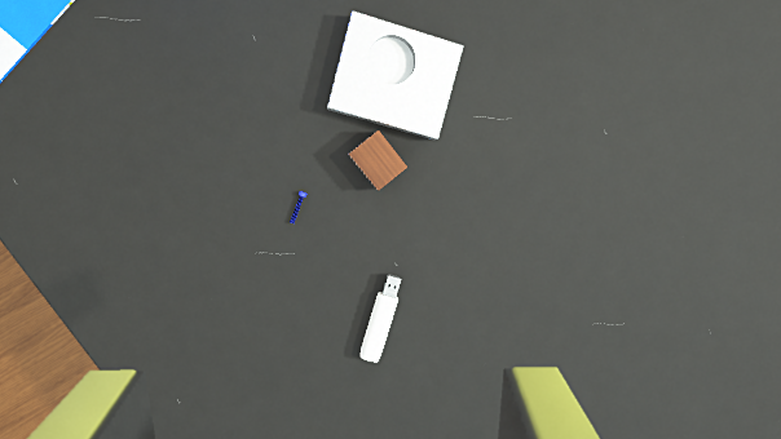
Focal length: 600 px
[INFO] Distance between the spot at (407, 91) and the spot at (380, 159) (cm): 4.1
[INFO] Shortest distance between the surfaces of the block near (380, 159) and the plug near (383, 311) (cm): 5.1
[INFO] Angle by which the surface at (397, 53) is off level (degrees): 0
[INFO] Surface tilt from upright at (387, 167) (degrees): 90
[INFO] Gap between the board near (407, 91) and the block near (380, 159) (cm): 0.4
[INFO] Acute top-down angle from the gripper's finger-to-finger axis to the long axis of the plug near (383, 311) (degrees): 73
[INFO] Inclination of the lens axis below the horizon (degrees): 81
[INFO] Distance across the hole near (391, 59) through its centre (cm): 2.7
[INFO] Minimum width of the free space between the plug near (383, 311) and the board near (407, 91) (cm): 8.4
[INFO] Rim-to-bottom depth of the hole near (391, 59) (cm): 0.8
